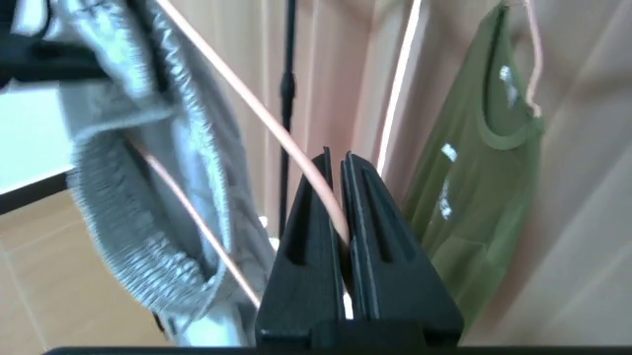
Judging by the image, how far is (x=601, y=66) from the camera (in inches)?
16.03

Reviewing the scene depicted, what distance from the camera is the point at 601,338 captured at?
24.22 inches

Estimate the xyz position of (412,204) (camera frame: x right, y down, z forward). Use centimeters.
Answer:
(20.9, 5.8, 67.5)

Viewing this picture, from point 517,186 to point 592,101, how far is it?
302 mm

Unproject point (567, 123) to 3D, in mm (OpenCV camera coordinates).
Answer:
(374, -78, 465)

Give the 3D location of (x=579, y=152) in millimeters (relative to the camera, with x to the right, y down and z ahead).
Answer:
(401, -37, 476)

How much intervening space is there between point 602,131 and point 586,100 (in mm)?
53

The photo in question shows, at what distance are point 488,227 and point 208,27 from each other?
86.7 cm

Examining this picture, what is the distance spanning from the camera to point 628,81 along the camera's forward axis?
15.79 inches

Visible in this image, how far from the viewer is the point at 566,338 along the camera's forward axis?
2.191 feet

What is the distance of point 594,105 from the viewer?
1.421 feet

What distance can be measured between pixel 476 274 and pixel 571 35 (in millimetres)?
348

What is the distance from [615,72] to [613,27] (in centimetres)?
5.7

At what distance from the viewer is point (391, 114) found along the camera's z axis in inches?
27.23

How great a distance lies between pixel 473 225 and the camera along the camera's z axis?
311 mm

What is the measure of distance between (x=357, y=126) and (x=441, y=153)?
269 millimetres

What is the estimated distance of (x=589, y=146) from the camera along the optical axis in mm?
465

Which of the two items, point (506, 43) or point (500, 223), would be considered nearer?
point (500, 223)

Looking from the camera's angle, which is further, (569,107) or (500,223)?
(569,107)

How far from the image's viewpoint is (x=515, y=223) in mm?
251
